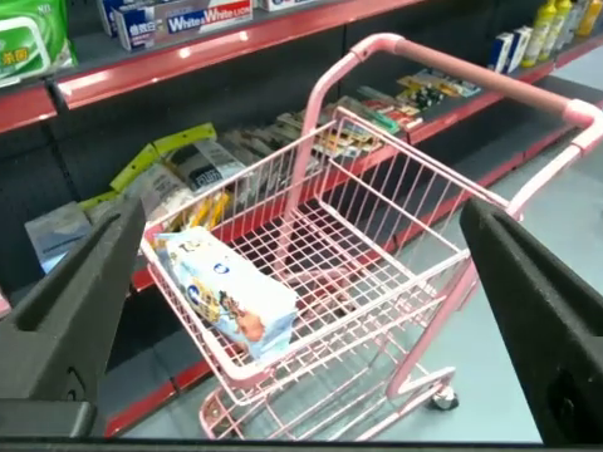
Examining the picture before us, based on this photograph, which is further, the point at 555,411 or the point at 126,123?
the point at 126,123

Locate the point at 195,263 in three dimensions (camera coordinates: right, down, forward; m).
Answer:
(-0.158, 0.055, 0.594)

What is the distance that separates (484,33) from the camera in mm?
1739

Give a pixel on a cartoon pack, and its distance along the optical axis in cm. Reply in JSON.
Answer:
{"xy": [220, 291], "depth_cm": 56.7}

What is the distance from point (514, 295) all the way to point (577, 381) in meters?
0.026

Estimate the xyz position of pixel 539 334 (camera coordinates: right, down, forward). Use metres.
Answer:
(0.051, 0.024, 0.092)

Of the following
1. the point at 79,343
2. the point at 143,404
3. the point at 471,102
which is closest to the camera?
the point at 79,343

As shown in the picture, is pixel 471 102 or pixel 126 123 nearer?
pixel 126 123

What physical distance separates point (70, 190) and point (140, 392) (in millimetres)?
561

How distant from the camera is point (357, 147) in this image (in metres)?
1.148

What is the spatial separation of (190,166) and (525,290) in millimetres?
912

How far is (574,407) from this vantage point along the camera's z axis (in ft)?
0.264

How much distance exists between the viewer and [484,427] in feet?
3.830

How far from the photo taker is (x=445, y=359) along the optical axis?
1.288m

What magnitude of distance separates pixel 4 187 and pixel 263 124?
2.275ft

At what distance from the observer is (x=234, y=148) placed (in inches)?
41.19

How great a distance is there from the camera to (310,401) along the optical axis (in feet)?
3.800

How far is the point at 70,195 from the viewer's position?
0.975 m
